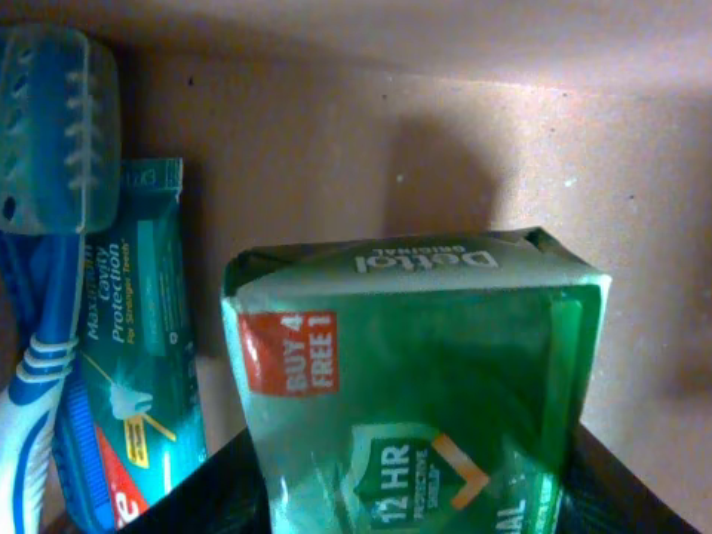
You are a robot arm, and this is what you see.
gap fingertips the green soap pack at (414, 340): 4.3 cm
